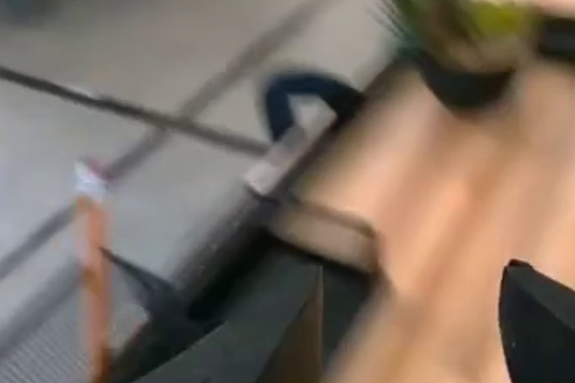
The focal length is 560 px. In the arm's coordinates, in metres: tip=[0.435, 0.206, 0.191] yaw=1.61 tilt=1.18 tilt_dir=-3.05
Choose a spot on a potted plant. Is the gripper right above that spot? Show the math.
Potted plant: pixel (454, 25)
Where the gripper would land: below the picture
Offset right in the picture ≈ 0.042 m
Offset up in the picture ≈ 0.357 m
Picture right, in the arm's axes = (cos(yaw), sin(yaw)) = (cos(1.61), sin(1.61)) = (-0.039, 0.999)
Picture up, in the arm's axes = (-sin(yaw), cos(yaw)) = (-0.999, -0.039)
Move = offset right × picture right + offset up × picture up = 0.042 × (-0.039, 0.999) + 0.357 × (-0.999, -0.039) = (-0.358, 0.028) m
Target = tip + move = (0.435, 0.206) + (-0.358, 0.028) = (0.077, 0.234) m
Length of the move = √((-0.358)² + 0.028²) = 0.359 m
Lined up (within 0.02 m)? 0.359 ≥ 0.02, so no
